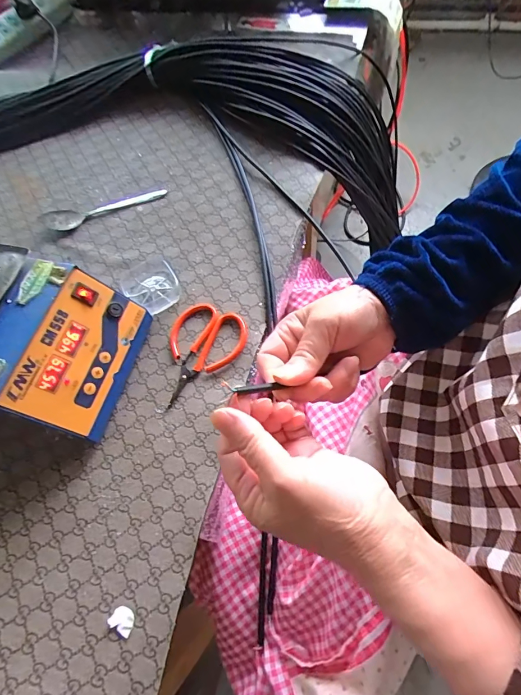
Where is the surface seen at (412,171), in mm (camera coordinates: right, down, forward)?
(517, -597, 1292)

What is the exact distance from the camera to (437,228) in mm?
294

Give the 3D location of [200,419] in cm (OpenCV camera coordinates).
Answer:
(-5.8, 7.0, 36.8)

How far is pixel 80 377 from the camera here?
34.0 centimetres

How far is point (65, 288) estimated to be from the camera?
0.339 meters

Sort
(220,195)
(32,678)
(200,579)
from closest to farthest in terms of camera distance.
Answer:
(32,678) < (200,579) < (220,195)

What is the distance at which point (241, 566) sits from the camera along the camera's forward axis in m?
0.364

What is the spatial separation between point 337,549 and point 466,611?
6.8 cm

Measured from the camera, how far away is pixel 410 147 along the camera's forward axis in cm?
131.1

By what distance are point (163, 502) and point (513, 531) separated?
264 millimetres

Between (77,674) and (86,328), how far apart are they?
0.273 meters

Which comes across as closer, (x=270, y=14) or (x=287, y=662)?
(x=287, y=662)

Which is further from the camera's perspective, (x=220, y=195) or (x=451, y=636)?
(x=220, y=195)

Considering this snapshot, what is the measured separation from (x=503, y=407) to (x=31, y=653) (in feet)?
1.262

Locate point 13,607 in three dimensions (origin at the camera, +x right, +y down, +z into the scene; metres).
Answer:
(-0.201, 0.212, 0.310)

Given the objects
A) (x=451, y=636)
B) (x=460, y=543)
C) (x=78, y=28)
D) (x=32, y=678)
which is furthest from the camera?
(x=78, y=28)

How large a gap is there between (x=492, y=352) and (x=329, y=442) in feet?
0.599

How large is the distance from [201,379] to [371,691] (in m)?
0.287

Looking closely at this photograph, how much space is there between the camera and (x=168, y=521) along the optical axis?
1.089ft

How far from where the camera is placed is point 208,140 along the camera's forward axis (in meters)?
0.518

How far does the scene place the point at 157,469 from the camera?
352mm

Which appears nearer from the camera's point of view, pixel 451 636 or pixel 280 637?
pixel 451 636

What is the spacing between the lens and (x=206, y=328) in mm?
411
